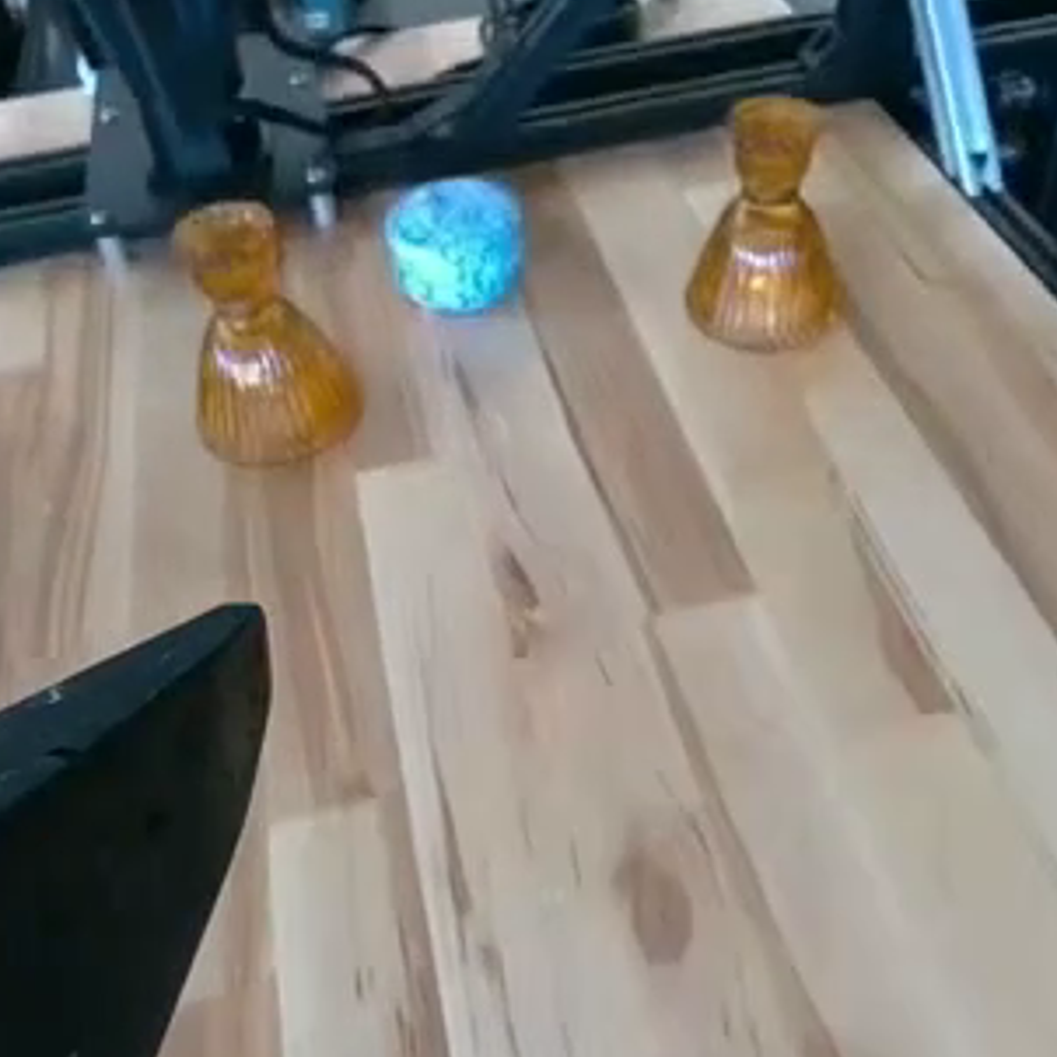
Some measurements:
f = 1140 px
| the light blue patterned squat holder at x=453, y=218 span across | 6 centimeters. |
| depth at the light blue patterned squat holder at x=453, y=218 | 51 centimeters. |
